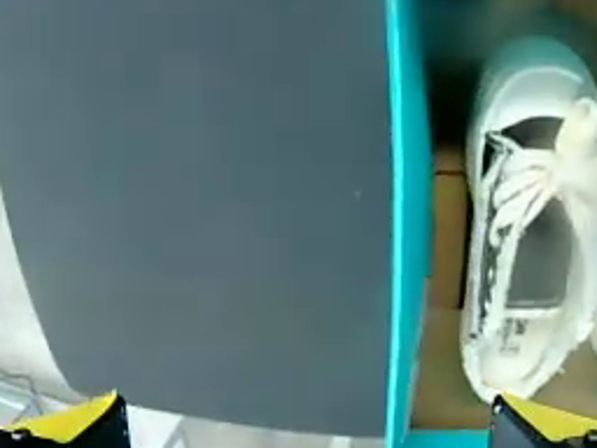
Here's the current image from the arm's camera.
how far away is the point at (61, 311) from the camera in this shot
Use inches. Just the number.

19.6

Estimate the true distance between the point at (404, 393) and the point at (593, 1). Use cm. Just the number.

29.1

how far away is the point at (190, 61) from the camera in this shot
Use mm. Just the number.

361

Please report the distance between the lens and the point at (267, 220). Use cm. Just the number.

39.5

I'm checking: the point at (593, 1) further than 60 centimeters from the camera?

no

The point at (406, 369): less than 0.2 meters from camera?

no

